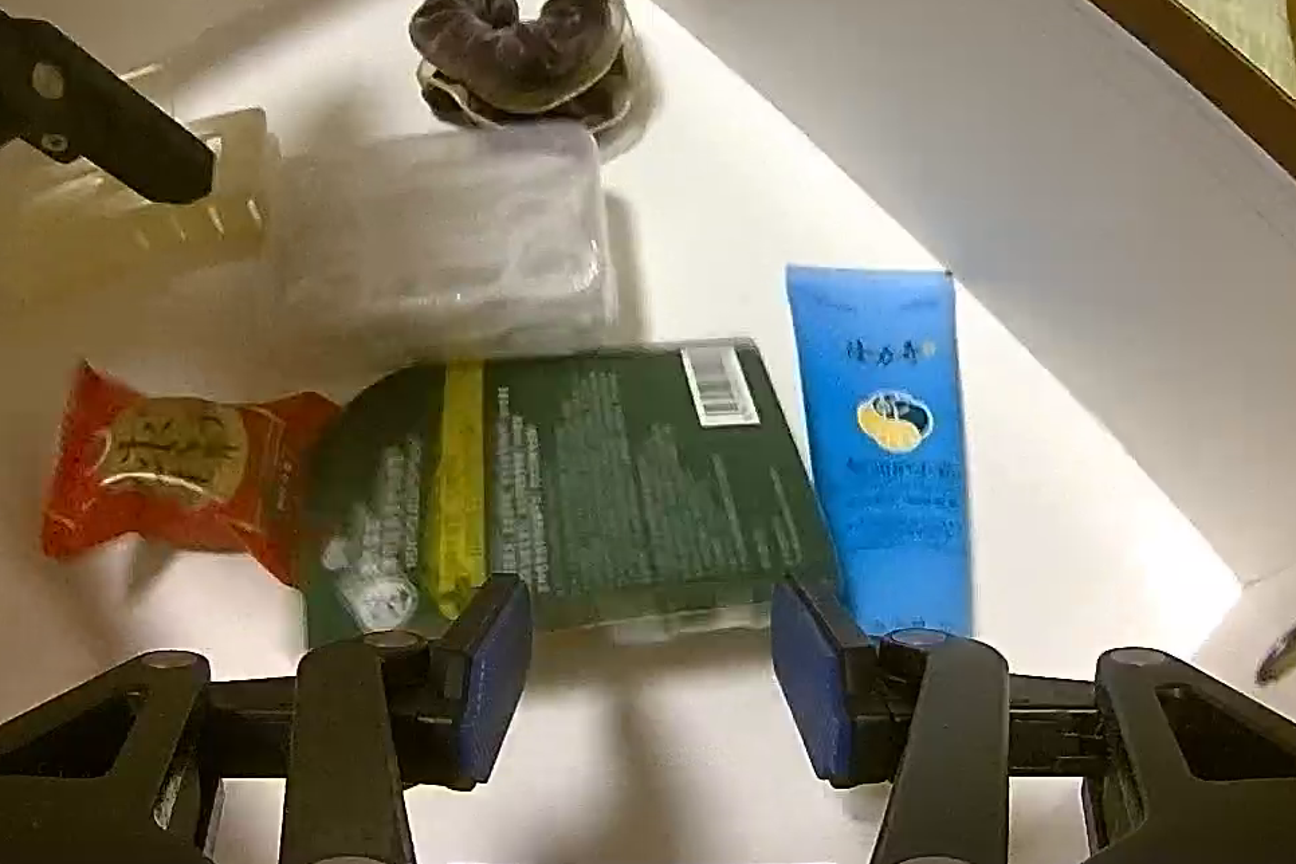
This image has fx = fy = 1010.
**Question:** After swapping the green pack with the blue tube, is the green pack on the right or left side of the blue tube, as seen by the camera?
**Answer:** right

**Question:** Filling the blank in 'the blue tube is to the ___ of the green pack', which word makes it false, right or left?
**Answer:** left

